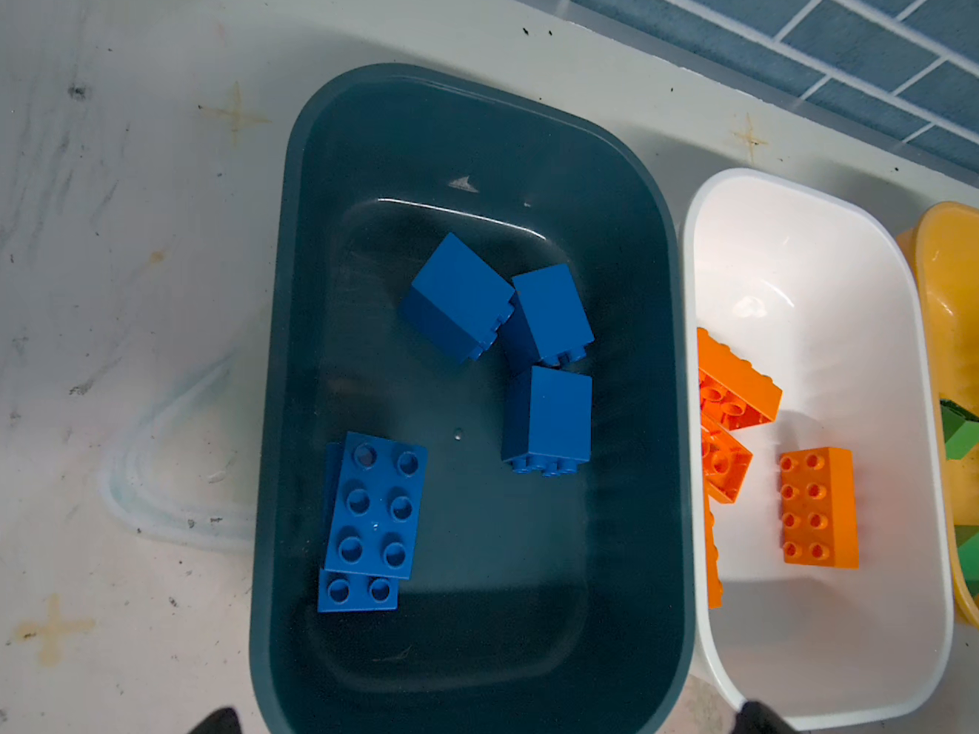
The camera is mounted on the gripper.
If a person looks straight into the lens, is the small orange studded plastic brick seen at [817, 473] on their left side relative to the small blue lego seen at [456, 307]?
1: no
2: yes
2
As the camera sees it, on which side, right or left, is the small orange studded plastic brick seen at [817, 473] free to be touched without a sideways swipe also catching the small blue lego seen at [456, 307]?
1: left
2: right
2
